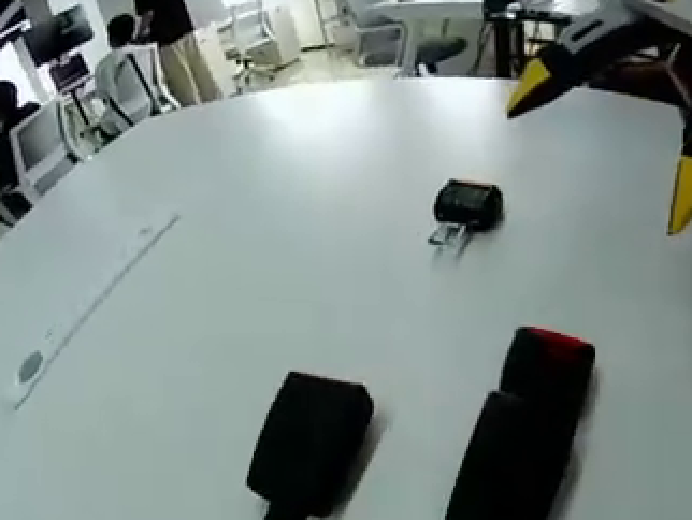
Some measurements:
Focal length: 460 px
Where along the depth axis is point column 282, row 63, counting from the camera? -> The camera is 418.4 centimeters from point column 282, row 63.
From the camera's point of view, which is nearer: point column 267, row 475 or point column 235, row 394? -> Point column 267, row 475 is nearer.
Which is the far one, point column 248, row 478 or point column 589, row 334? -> Point column 589, row 334 is deeper.
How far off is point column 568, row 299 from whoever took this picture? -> That's 28.8 centimeters.
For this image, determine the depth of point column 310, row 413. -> It's 22.9 centimeters away.
